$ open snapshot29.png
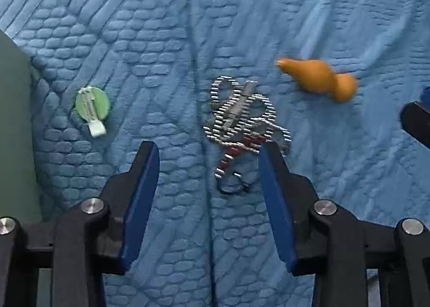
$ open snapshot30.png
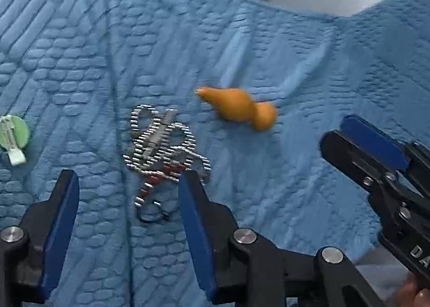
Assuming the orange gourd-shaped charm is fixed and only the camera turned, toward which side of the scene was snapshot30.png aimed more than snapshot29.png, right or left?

right

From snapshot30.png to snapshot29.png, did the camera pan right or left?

left

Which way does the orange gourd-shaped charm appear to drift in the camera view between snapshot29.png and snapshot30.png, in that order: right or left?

left

